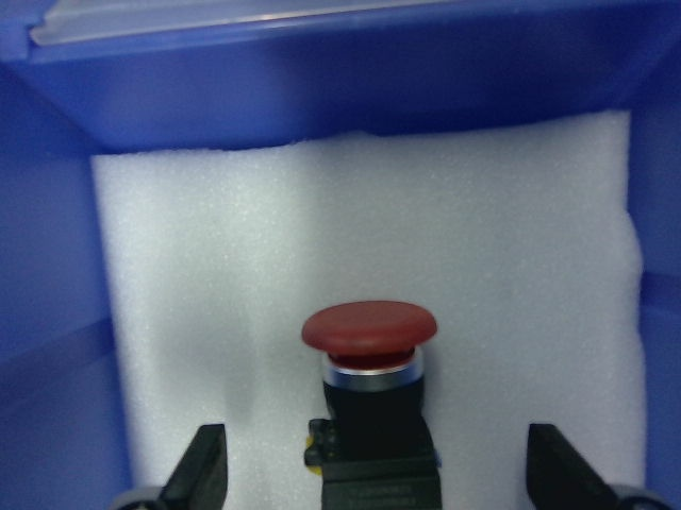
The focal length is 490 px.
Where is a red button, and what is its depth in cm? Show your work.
Position in the image: (365, 328)
Opposite edges: (302, 329), (436, 329)
Size in pixels = 436 − 302 = 134 px
Actual size ≈ 3.9 cm
Distance = focal length × actual size ÷ size in pixels = 490 × 3.9 ÷ 134 = 14.3 cm
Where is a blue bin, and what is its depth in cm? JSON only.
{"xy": [445, 66], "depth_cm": 13.5}
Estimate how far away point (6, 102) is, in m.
0.123
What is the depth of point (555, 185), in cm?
15.8
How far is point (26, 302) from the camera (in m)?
0.126
